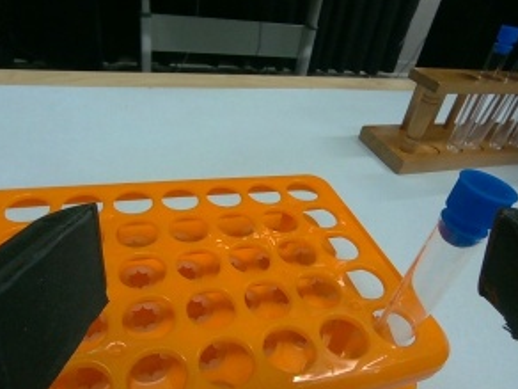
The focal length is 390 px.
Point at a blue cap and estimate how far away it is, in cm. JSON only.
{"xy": [481, 194], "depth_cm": 10.6}
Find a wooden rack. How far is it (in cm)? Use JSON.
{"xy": [408, 144], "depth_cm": 34.7}
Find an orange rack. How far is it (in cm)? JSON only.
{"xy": [254, 279], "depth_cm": 15.7}
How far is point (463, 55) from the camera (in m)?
1.341
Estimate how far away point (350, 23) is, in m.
2.381
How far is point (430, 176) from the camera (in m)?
0.355
